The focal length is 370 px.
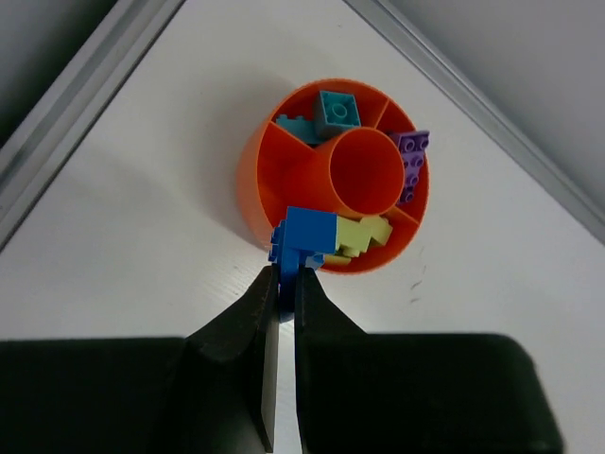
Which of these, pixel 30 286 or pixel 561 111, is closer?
pixel 30 286

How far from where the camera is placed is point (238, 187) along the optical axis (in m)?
0.309

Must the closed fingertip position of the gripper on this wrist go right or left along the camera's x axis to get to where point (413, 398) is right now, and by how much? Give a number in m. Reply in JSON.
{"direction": "right", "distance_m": 0.016}

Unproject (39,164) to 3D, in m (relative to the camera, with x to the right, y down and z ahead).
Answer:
(-0.208, -0.049, 0.286)

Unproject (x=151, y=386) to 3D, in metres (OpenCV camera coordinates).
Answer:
(-0.013, 0.014, 0.031)

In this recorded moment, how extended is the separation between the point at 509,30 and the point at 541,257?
29.4cm

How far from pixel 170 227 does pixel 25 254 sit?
0.349 feet

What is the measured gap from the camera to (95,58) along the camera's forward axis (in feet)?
1.023

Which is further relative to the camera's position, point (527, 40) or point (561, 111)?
point (561, 111)

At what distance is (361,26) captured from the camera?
398 mm

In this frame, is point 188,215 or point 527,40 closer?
point 188,215

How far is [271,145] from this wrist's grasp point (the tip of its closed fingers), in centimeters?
16.3

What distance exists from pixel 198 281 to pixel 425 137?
22.6 cm

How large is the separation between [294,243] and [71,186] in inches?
9.55

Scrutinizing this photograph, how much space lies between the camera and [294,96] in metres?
0.270

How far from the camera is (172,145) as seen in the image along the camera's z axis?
1.054 feet

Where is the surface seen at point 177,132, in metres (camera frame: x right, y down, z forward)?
(-0.113, -0.083, 0.323)

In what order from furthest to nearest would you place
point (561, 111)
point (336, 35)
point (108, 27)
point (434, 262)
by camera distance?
1. point (561, 111)
2. point (434, 262)
3. point (336, 35)
4. point (108, 27)

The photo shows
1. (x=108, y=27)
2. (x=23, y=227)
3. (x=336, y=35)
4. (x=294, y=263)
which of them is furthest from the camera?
(x=336, y=35)

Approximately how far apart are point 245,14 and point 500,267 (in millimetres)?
417

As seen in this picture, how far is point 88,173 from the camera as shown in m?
0.296

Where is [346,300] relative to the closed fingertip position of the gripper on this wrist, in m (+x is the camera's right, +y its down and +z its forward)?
(0.048, 0.057, 0.236)

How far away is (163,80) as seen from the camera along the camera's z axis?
31.9 centimetres

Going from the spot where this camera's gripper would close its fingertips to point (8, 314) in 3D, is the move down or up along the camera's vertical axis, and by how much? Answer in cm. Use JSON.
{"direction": "down", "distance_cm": 4.7}

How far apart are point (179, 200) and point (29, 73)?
0.160m

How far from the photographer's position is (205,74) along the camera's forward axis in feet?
1.094

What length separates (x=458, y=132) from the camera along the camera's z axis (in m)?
0.449
